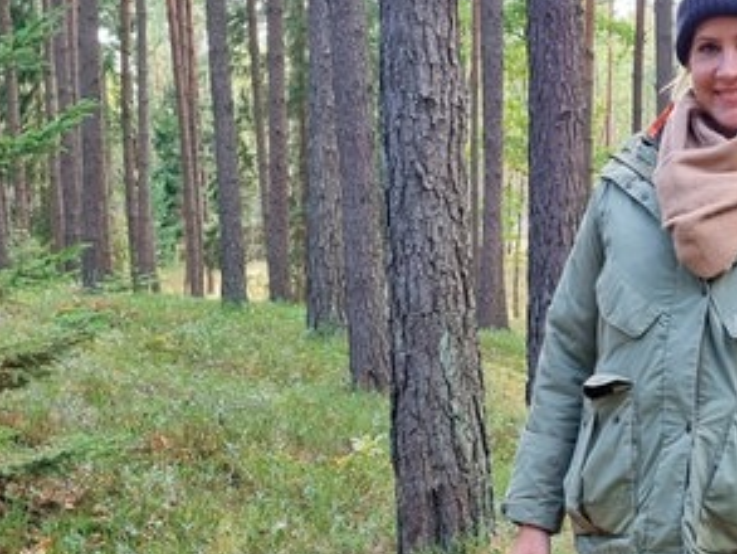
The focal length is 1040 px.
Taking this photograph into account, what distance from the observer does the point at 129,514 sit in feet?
19.4

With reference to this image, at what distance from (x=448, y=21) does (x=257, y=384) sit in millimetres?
5962

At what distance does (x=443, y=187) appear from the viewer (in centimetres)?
481

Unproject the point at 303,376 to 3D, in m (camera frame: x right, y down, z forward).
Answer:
(-0.65, 1.04, 10.95)

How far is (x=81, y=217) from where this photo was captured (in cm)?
2082

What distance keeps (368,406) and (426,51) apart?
4.69m

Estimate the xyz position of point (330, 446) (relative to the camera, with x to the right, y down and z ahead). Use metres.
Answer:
(-0.26, 1.24, 7.65)

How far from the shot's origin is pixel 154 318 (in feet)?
47.4

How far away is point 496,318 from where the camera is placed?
62.1 ft

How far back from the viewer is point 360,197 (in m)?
10.6

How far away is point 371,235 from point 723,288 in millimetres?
8467

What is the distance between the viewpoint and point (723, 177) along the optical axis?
205 centimetres

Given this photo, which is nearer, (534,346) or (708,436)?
(708,436)

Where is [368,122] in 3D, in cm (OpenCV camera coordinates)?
(3, -151, 1047)

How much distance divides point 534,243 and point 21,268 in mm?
3199

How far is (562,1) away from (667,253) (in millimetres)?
5012

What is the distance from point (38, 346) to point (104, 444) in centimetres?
66

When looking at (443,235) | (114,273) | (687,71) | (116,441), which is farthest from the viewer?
(114,273)

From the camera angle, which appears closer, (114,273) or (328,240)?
(328,240)

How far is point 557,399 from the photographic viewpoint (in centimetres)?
238

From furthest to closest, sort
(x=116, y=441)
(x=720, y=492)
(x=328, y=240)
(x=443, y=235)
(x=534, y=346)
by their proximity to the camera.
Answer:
1. (x=328, y=240)
2. (x=534, y=346)
3. (x=116, y=441)
4. (x=443, y=235)
5. (x=720, y=492)

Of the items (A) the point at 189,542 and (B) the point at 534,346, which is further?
(B) the point at 534,346

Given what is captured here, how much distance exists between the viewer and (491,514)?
16.2 ft
